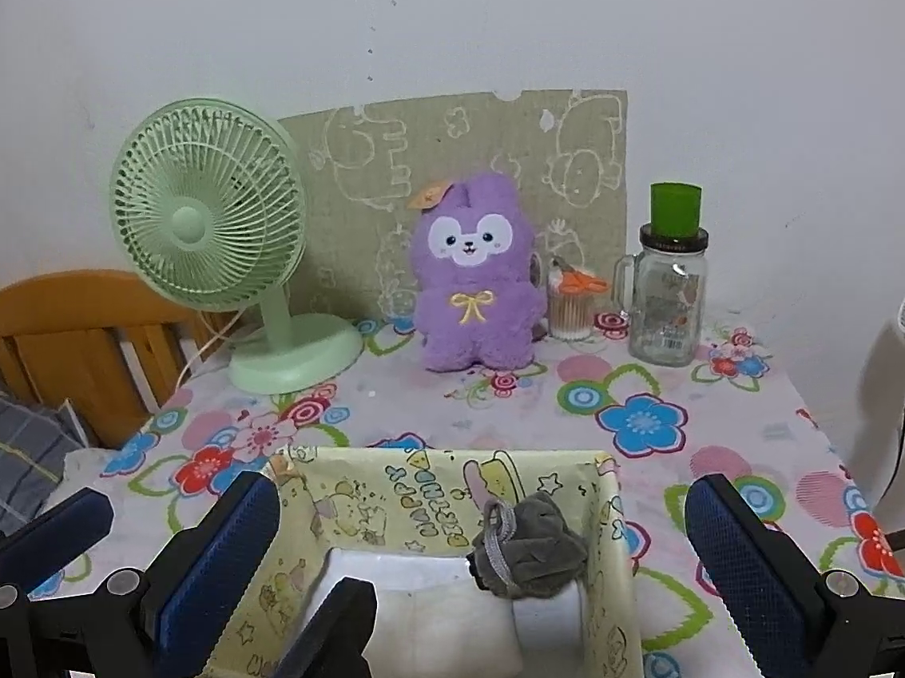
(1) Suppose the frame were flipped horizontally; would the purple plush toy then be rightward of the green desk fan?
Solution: No
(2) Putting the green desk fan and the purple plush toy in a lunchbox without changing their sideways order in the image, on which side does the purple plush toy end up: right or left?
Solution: Right
